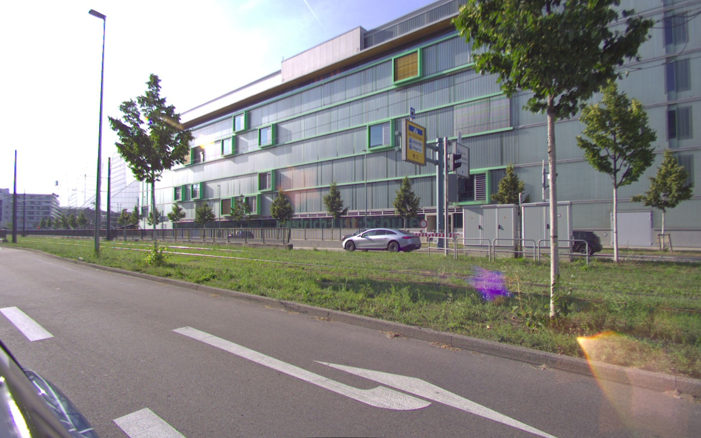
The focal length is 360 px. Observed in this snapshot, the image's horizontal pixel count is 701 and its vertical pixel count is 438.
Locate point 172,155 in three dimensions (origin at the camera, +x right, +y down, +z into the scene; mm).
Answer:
(-6133, -2159, 12958)

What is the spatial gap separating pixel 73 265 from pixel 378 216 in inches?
1348

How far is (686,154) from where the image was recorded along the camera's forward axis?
27.3m

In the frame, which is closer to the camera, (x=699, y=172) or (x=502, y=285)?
(x=502, y=285)

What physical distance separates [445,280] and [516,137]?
98.9 feet

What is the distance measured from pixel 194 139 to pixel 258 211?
47.7m

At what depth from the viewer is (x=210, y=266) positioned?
13.2 m

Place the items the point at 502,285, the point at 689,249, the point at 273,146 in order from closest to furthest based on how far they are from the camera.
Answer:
1. the point at 502,285
2. the point at 689,249
3. the point at 273,146

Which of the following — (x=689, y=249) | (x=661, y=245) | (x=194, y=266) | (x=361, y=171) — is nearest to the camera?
(x=194, y=266)

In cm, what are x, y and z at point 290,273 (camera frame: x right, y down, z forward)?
(-168, 168, 1116)

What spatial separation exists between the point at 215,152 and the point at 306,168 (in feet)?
84.0

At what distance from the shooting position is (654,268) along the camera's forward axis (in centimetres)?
1162

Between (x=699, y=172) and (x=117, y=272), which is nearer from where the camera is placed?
(x=117, y=272)

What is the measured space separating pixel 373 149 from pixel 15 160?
37.9m

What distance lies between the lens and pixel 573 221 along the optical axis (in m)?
13.8

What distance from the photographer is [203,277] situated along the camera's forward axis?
981 centimetres

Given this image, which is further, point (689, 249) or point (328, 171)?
point (328, 171)

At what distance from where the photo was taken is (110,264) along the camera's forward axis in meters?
13.6

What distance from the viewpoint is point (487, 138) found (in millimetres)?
36709

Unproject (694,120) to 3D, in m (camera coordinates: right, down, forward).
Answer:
(25.99, -7.06, 27.10)

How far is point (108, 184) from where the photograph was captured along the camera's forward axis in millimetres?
43183

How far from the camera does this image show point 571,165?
1263 inches

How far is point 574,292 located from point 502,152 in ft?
102
